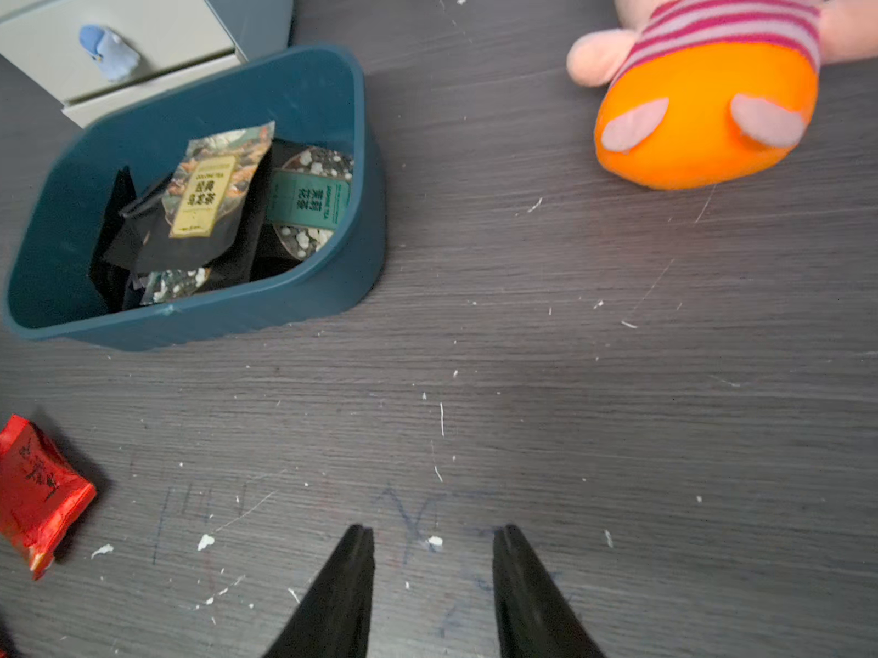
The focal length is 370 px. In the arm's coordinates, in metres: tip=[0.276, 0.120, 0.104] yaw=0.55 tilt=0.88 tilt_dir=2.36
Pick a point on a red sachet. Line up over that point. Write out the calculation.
Red sachet: pixel (36, 494)
Going straight down, the gripper lands at: (498, 518)
Offset right in the image ~ -0.289 m
Offset up in the image ~ 0.006 m
Image right, in the arm's axes = (cos(yaw), sin(yaw)) = (cos(0.55), sin(0.55)) = (0.853, 0.523)
Image up, in the arm's axes = (-sin(yaw), cos(yaw)) = (-0.523, 0.853)
Move = offset right * image right + offset up * image up = -0.289 * (0.853, 0.523) + 0.006 * (-0.523, 0.853) = (-0.250, -0.146) m
Target = tip + move = (0.276, 0.120) + (-0.250, -0.146) = (0.026, -0.026) m
Length of the move = sqrt((-0.250)**2 + (-0.146)**2) = 0.290 m
Already lined up (within 0.02 m)? 0.290 >= 0.02, so no
